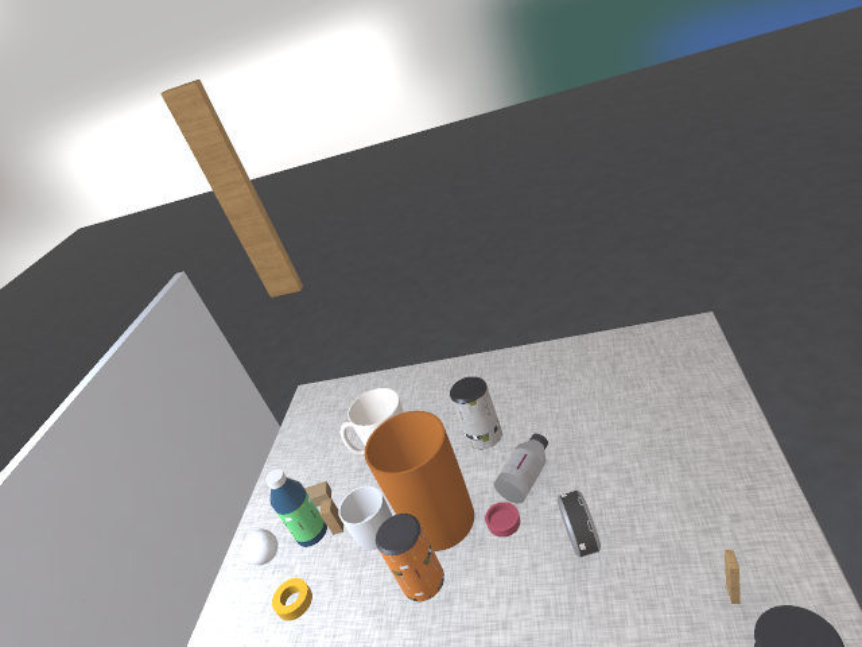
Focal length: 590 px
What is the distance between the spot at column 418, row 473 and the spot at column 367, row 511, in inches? 9.2
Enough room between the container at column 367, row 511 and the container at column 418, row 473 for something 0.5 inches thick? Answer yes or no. Yes
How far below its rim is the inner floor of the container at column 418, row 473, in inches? 7.3
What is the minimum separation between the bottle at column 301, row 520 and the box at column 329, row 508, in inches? 0.5
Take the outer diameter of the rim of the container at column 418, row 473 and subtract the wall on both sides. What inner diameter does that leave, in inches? 4.6
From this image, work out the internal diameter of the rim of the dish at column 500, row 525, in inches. 1.7
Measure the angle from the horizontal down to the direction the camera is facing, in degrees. 32
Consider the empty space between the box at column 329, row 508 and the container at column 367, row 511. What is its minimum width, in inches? 0.9
